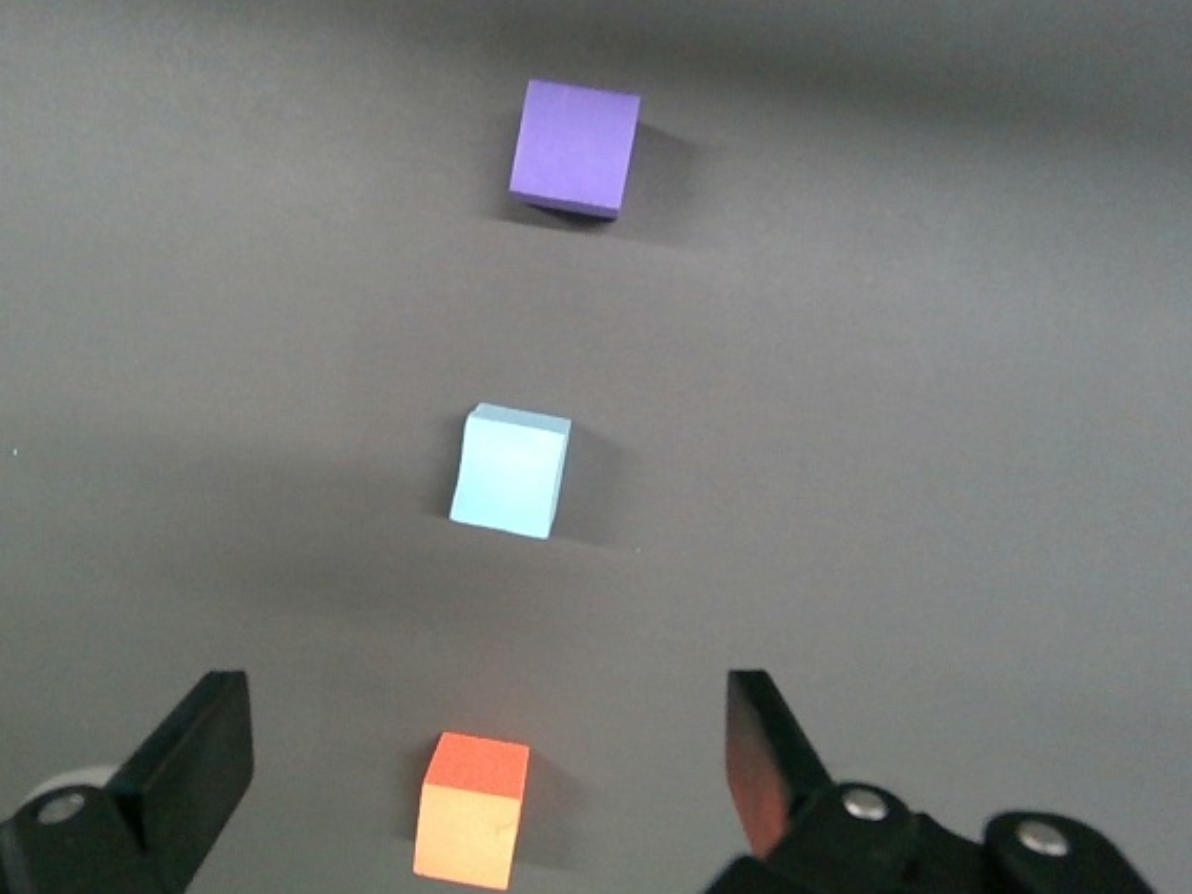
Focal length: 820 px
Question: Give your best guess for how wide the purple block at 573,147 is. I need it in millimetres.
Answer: About 60 mm.

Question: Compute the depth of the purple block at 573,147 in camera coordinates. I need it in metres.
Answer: About 0.438 m.

